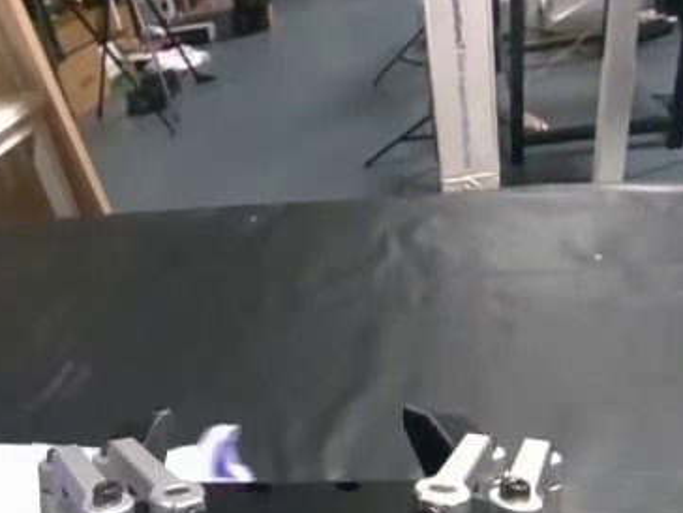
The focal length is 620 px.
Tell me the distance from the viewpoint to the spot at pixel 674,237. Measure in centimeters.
45.8
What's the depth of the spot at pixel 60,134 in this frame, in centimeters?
119.7
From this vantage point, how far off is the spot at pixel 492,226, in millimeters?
504
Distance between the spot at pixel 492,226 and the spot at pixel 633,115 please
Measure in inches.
84.2
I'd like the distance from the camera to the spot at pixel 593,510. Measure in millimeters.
294
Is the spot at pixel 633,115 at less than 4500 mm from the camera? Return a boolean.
True
